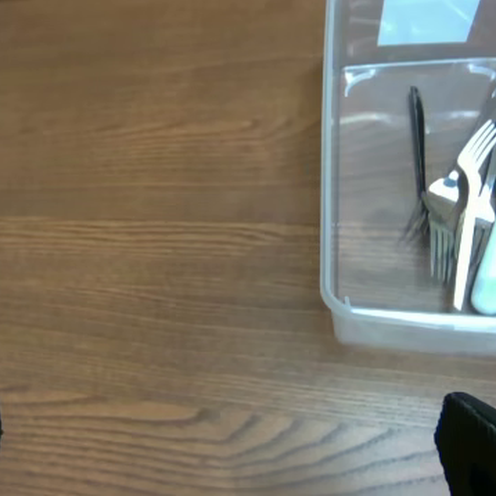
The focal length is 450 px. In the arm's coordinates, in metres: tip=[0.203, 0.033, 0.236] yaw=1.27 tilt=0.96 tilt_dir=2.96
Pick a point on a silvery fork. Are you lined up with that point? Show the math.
Silvery fork: at (474, 154)
Going straight down, the gripper lands at: (281, 464)
Offset right in the picture ≈ 0.173 m
Offset up in the picture ≈ 0.231 m
Picture right, in the arm's axes = (cos(yaw), sin(yaw)) = (cos(1.27), sin(1.27)) = (0.296, 0.955)
Picture up, in the arm's axes = (-sin(yaw), cos(yaw)) = (-0.955, 0.296)
Move = offset right × picture right + offset up × picture up = 0.173 × (0.296, 0.955) + 0.231 × (-0.955, 0.296) = (-0.169, 0.234) m
Goal = tip + move = (0.203, 0.033) + (-0.169, 0.234) = (0.034, 0.267) m
Length of the move = √((-0.169)² + 0.234²) = 0.289 m
Lined up (within 0.02 m)? 0.289 ≥ 0.02, so no
